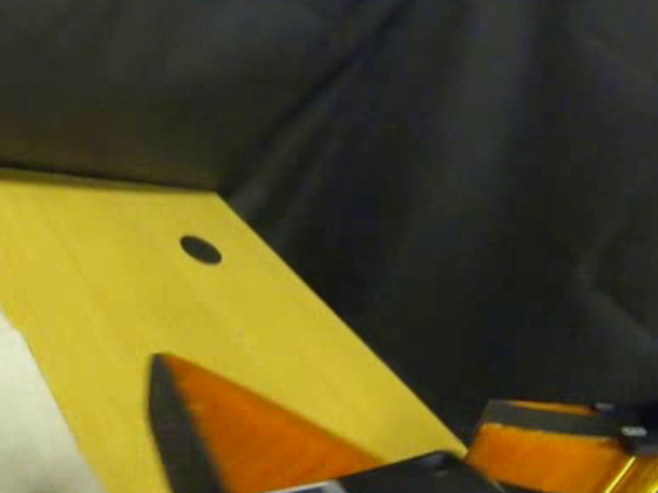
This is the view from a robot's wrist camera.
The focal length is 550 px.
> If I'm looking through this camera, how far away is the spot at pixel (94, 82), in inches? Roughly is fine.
16 inches
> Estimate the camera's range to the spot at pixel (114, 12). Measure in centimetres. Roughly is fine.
38 centimetres
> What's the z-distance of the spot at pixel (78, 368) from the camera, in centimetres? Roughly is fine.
35 centimetres
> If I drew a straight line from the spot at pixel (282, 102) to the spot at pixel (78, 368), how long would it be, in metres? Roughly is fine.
0.40 metres
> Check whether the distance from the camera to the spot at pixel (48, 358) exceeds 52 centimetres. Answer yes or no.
no
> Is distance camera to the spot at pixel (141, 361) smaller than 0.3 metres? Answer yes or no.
no
